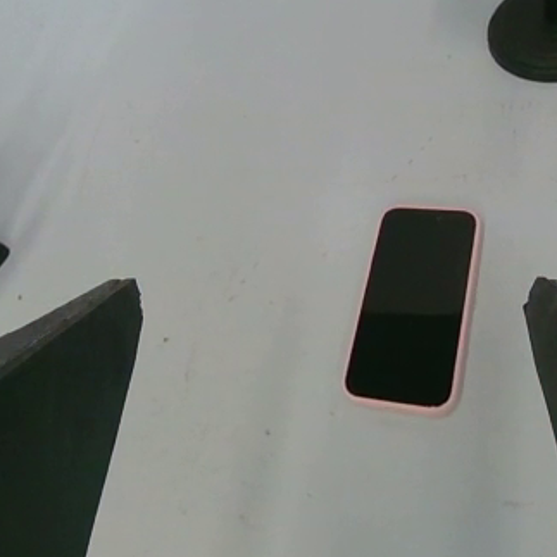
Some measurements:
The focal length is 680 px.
Operator: Would the centre of the photo get closer to the phone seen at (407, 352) if the phone were nudged slightly rightward?
Robot: no
Operator: Which direction in the camera image, left or right, would you advise sending the gripper so it ends up nearer the phone?
Robot: right
